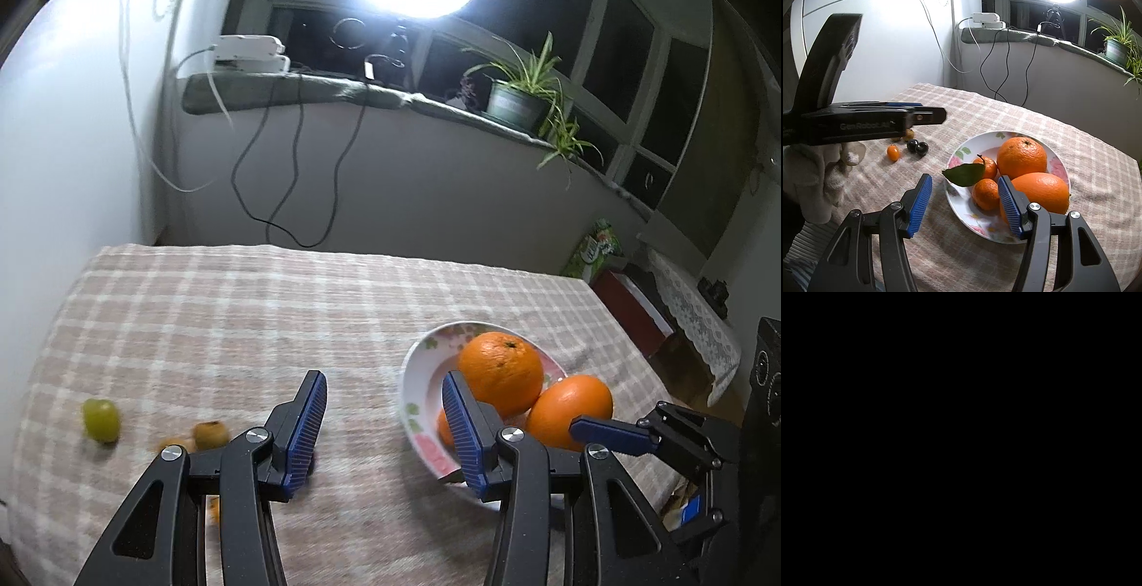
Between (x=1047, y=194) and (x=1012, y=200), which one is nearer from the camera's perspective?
(x=1012, y=200)

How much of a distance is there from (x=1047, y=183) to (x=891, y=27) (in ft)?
1.845

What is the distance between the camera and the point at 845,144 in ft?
0.351

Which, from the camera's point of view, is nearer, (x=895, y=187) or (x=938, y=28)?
(x=895, y=187)

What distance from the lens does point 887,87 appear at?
429mm

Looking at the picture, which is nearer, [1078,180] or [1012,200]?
[1012,200]

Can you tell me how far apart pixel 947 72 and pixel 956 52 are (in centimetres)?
11.6

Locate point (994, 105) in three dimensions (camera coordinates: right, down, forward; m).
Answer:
(0.083, -0.105, 0.368)

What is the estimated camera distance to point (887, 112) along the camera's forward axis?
0.285ft

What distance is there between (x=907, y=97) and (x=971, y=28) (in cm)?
43.9

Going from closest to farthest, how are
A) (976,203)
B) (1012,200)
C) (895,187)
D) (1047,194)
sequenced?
(1012,200), (1047,194), (976,203), (895,187)

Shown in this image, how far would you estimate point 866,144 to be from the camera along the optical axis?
28.5 centimetres

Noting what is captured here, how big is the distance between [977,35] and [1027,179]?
0.640m

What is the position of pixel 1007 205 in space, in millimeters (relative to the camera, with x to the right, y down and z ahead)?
(30, 40, 89)

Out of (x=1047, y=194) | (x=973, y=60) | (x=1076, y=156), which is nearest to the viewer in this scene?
(x=1047, y=194)

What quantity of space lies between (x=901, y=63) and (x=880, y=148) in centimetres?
34.2

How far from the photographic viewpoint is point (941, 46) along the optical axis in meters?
0.547

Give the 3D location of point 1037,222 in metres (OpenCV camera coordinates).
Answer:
(0.038, 0.040, 0.061)

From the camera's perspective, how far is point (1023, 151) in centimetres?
17.2

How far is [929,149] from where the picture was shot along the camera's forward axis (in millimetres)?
271

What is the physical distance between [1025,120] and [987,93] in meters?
0.407

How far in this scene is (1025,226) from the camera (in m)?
0.062

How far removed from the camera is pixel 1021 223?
6.5 centimetres
